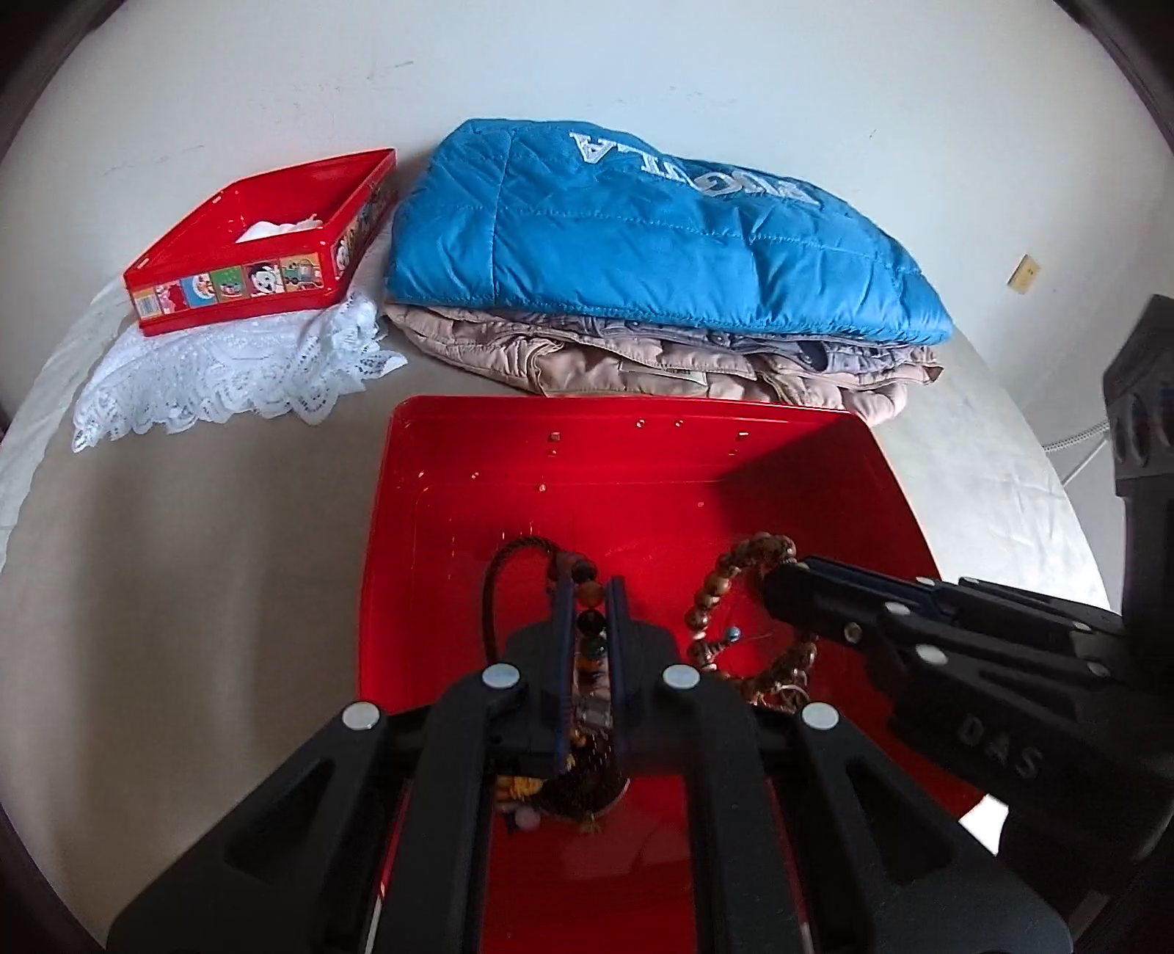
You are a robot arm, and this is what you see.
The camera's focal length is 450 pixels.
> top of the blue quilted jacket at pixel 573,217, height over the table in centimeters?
About 12.5 cm.
